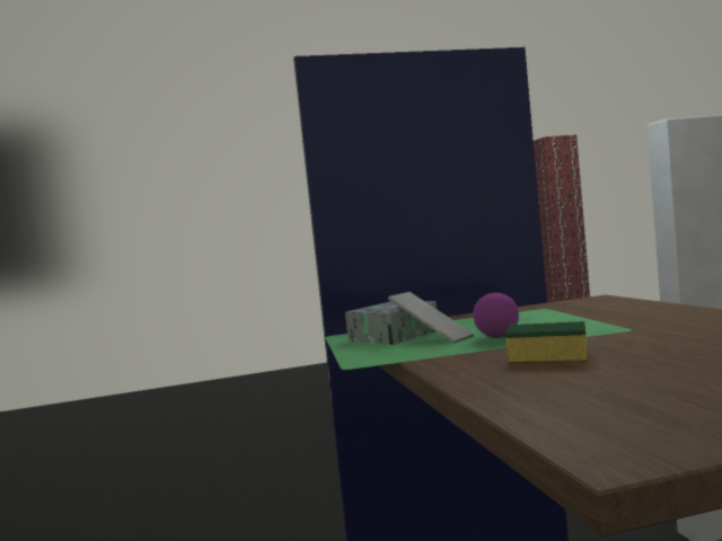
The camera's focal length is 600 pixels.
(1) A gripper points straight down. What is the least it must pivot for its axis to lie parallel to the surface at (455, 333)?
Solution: 61°
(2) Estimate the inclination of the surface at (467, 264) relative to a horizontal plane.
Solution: 90°
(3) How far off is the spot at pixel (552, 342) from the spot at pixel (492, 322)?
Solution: 158 mm
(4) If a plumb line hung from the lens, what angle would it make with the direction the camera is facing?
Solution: 87°
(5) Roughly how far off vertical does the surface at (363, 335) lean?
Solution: 0°
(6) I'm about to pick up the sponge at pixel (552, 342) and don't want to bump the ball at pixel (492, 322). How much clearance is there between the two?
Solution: 78 mm
